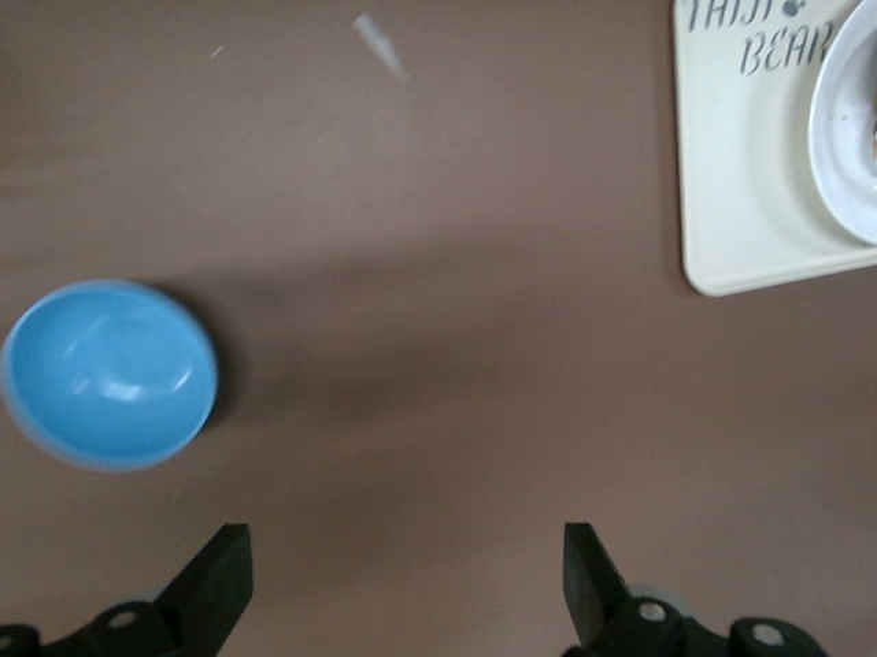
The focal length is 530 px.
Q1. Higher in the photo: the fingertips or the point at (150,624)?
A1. The fingertips.

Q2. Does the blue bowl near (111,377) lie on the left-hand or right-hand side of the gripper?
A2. Left.

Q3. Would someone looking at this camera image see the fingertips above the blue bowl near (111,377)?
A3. No.

